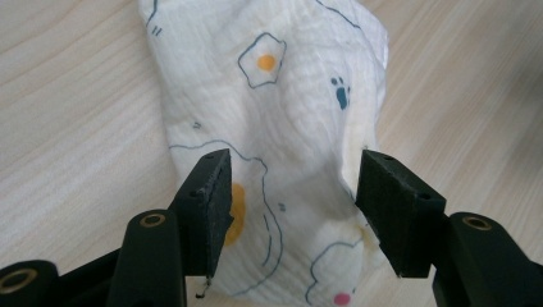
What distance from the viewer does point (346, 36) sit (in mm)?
125

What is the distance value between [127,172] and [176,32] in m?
0.076

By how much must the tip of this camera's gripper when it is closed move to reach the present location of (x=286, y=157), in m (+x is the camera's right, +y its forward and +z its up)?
(-0.004, 0.002, 0.006)

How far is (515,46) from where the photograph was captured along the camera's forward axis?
8.84 inches

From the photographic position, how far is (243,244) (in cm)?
11.9

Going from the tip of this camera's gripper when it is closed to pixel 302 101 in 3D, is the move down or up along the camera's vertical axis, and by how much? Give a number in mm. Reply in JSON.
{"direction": "up", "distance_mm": 29}

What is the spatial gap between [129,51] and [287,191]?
119mm

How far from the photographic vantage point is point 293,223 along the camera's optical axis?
0.367 feet

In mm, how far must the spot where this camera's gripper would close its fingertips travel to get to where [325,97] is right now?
33

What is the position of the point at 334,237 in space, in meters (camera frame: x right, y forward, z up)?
(0.026, 0.115, -0.035)

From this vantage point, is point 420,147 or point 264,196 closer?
point 264,196

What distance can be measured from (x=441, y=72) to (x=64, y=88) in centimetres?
24.0

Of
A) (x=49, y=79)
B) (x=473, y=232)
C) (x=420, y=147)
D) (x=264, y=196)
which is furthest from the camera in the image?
(x=420, y=147)

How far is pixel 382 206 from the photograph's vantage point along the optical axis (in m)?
0.084

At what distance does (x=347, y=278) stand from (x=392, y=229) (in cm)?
5.1

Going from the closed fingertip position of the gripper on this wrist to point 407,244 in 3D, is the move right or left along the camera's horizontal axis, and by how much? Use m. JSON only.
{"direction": "right", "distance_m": 0.025}

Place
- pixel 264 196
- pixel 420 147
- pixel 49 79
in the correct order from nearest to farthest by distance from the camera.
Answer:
pixel 264 196, pixel 49 79, pixel 420 147

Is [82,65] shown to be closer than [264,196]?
No

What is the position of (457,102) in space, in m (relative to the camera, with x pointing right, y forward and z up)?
(0.135, 0.199, 0.037)

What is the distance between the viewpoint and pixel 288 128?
116mm

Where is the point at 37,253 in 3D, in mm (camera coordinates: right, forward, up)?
(-107, 126, -46)

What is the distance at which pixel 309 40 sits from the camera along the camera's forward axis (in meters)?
0.115

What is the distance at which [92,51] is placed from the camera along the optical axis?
0.489ft

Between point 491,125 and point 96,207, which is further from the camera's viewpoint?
point 491,125

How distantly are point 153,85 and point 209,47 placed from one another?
0.040 meters

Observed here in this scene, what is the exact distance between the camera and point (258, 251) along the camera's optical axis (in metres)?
0.116

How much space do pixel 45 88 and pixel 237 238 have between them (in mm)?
124
